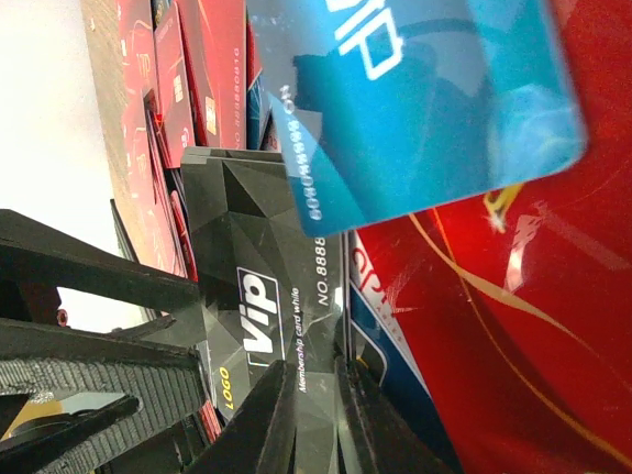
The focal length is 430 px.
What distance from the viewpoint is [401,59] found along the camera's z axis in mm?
63

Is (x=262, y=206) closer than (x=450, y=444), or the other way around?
(x=450, y=444)

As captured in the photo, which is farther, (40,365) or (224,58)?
(224,58)

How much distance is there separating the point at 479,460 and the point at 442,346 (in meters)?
0.019

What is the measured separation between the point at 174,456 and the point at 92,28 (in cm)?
34.7

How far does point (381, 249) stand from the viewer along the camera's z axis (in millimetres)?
80

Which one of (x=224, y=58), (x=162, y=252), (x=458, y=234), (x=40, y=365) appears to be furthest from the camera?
(x=162, y=252)

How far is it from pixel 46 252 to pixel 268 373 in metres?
0.083

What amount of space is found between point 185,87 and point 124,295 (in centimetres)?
7.3

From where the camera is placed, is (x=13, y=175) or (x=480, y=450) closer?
(x=480, y=450)

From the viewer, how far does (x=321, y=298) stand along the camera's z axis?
97mm

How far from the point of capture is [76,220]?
1.768 feet

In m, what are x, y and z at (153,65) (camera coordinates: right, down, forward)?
(-0.069, -0.073, 0.179)

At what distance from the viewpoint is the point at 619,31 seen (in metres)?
0.041

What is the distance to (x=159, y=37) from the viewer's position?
164 millimetres

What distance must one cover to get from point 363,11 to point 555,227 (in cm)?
4.3

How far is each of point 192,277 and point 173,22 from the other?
96mm

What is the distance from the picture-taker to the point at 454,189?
2.45 inches

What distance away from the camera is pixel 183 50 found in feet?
0.471

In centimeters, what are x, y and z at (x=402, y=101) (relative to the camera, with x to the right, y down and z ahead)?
(1.3, -2.1, 6.5)

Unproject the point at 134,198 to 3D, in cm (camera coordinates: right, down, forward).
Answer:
(-10.9, -2.3, 25.6)

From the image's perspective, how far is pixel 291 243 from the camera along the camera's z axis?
0.098 metres

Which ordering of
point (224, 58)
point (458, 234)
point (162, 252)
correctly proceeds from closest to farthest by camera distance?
point (458, 234)
point (224, 58)
point (162, 252)
